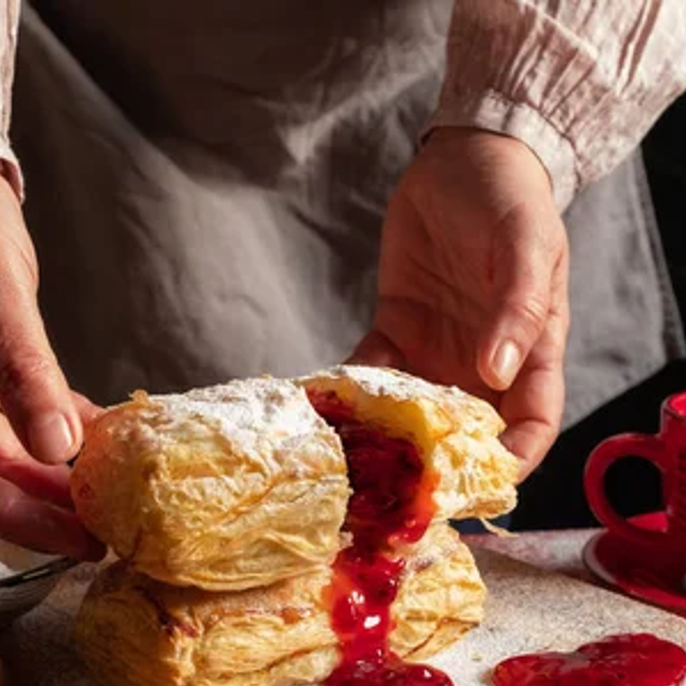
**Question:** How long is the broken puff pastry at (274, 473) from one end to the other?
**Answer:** 14.0 cm

